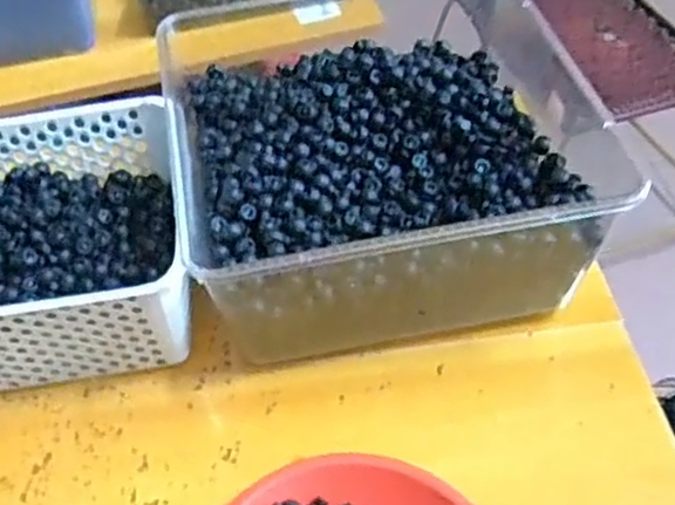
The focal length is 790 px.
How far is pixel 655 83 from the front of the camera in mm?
1111

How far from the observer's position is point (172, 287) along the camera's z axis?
1.713ft

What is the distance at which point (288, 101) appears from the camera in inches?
24.99

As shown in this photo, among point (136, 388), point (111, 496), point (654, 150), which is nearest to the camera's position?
point (111, 496)

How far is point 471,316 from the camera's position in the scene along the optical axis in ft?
1.939

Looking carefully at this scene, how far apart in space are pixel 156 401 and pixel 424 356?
0.205 m

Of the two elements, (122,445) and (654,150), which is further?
(654,150)

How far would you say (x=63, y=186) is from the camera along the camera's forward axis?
2.109 ft

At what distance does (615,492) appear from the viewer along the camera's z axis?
0.518 m

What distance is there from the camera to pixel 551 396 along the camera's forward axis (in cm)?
56.9

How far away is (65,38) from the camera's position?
2.858ft

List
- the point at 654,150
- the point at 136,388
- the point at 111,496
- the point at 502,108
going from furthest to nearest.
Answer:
the point at 654,150 > the point at 502,108 > the point at 136,388 > the point at 111,496

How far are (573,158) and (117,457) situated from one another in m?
0.697

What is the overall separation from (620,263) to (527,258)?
0.873m

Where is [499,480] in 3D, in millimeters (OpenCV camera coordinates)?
(111, 156, 538)

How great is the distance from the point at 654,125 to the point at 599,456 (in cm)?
83.6

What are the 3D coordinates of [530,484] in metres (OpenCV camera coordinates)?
(0.130, 0.157, 0.533)

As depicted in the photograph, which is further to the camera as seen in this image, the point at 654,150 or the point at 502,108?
the point at 654,150

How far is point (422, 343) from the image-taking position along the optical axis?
59.9 cm

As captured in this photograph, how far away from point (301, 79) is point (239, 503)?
13.81 inches

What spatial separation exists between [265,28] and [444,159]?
0.340m

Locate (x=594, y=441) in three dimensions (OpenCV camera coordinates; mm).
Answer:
(175, 129, 543)

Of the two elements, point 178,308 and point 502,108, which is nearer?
point 178,308
